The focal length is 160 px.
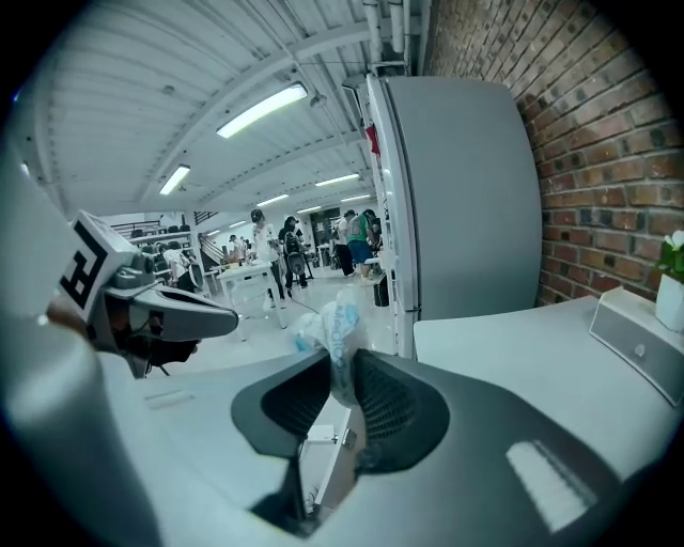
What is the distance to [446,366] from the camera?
20.9 centimetres

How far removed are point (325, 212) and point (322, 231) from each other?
0.489 metres

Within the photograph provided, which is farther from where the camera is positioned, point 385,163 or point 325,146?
point 325,146

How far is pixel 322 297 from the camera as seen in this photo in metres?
2.660

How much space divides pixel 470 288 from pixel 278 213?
176.08 inches

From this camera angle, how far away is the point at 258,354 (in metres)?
1.371

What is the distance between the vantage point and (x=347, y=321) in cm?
10.3

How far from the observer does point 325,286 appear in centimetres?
319.9

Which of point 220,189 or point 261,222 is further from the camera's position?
point 220,189

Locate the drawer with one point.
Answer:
(320, 462)

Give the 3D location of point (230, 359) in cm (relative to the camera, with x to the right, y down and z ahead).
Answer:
(-112.4, 86.8, 129.9)

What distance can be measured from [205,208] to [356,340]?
5.844 metres

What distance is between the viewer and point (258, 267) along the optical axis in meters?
1.615

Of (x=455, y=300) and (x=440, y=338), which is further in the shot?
(x=455, y=300)

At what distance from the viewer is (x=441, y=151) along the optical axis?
1.208ft

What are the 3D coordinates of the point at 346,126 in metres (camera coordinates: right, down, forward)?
(0.057, -2.592, 2.301)

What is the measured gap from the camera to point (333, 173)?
143.45 inches

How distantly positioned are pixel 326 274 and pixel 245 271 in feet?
8.333
